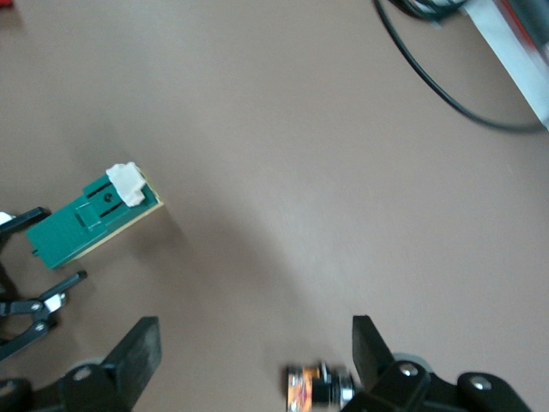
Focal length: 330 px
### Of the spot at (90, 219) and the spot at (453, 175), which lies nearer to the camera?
spot at (90, 219)

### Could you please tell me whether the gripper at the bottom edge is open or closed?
It is open.

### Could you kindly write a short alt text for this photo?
A teal item with a white piece on top lies on a plain grey-brown surface, with black mechanical parts and a dark cable around the edges.

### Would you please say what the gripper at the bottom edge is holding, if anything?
Nothing, as far as can be seen.

